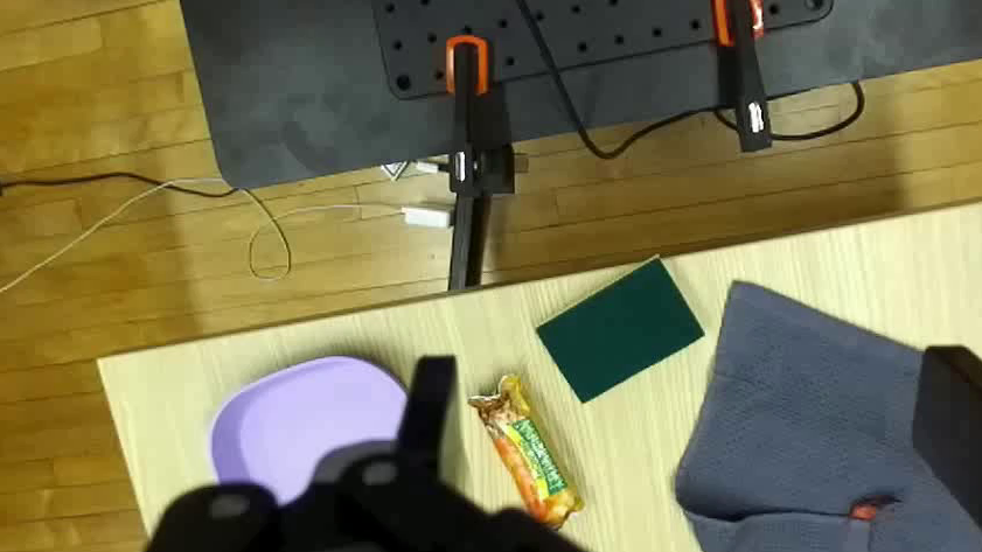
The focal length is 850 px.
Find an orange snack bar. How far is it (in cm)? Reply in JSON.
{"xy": [527, 454], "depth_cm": 66.2}
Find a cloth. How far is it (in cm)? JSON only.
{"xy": [795, 414], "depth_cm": 65.0}
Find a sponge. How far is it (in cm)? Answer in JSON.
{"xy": [621, 332], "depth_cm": 64.3}
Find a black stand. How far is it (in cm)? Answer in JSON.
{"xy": [276, 54], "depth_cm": 62.5}
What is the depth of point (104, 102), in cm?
144.0
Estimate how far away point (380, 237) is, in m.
1.42
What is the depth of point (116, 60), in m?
1.42
